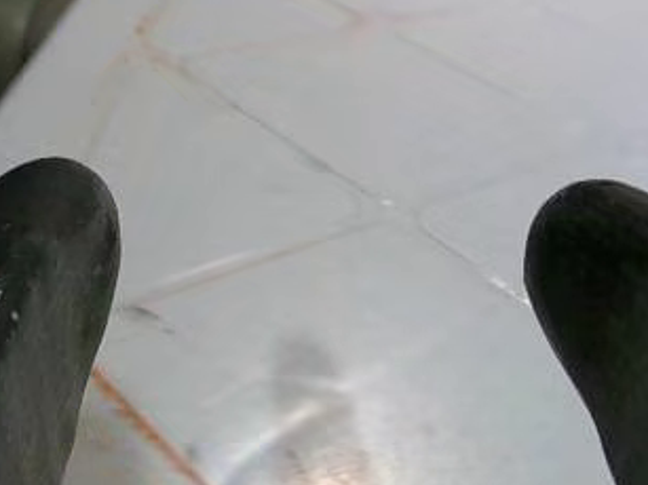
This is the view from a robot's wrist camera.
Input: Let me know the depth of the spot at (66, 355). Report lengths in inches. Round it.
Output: Around 3 in
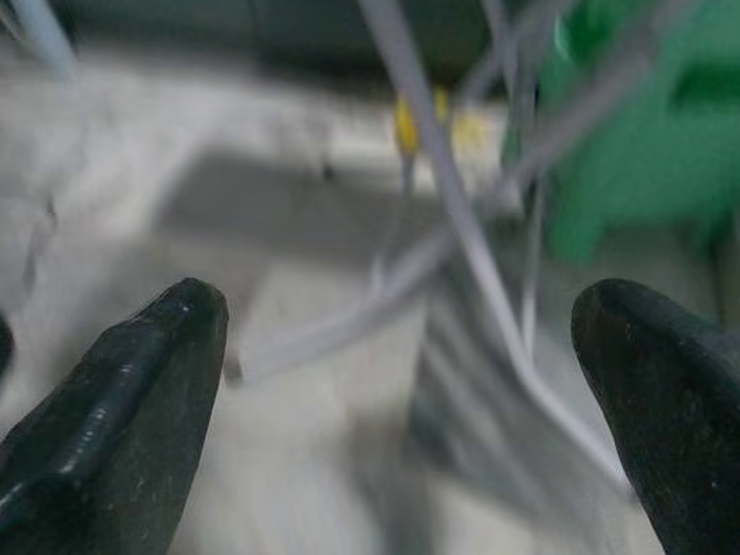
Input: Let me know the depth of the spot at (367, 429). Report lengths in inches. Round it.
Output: Around 31 in
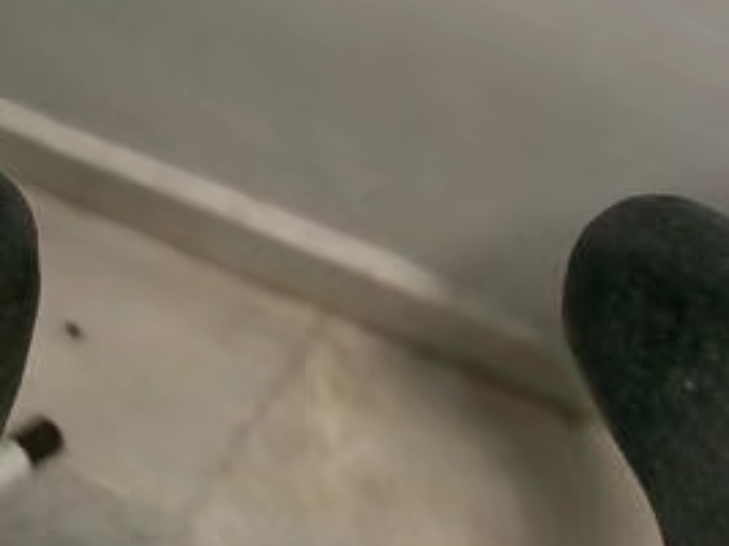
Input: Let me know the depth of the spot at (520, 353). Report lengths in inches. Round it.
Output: Around 29 in
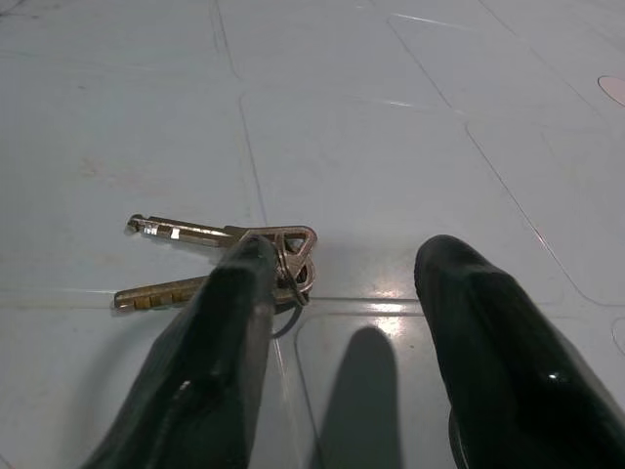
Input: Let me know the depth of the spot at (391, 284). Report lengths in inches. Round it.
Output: Around 5 in
